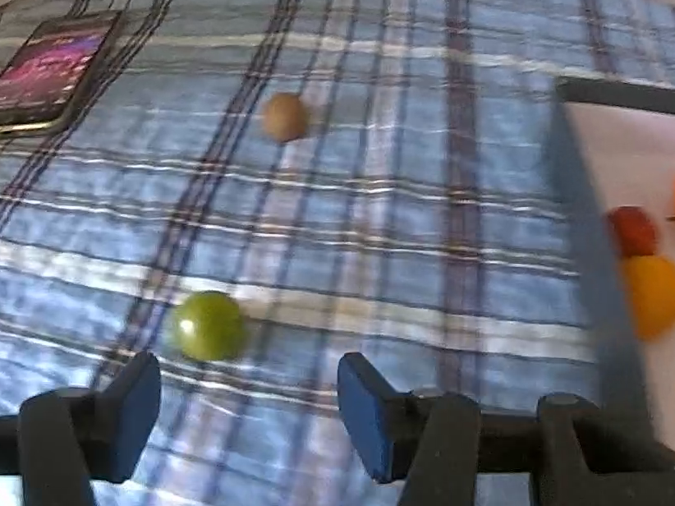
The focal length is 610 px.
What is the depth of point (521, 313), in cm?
22.2
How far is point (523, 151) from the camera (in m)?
0.294
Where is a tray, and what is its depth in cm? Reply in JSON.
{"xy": [619, 144], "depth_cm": 27.5}
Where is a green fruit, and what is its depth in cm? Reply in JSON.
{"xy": [204, 322], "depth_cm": 21.7}
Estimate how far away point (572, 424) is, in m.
0.076
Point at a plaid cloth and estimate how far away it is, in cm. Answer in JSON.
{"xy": [405, 233], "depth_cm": 26.1}
